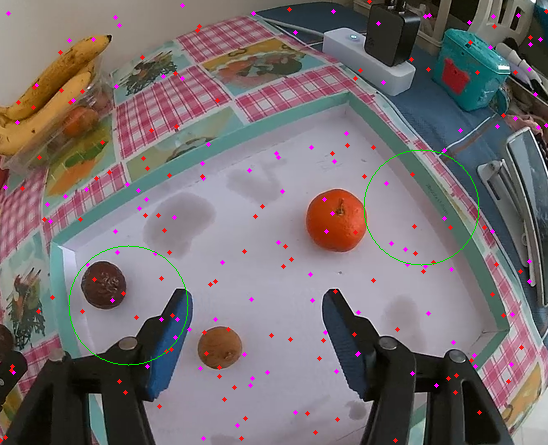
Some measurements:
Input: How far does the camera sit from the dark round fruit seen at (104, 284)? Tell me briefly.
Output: About 141 millimetres from the camera.
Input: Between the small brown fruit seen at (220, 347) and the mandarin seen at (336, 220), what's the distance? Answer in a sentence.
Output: The distance is about 98 millimetres.
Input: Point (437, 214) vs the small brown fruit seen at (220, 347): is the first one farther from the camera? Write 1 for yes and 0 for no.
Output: 1
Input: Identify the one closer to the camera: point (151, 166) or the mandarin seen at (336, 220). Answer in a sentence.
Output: It looks like the mandarin seen at (336, 220) is nearer.
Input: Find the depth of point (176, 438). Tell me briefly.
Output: Depth: 121 millimetres.
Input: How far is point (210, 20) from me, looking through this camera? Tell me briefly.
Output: About 326 millimetres from the camera.
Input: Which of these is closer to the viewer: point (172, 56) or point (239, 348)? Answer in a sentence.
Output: The closer one is point (239, 348).
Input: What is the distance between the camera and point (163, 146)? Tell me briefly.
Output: 211 millimetres from the camera.
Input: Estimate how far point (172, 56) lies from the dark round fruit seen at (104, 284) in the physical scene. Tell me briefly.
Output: About 331 millimetres, straight-line.
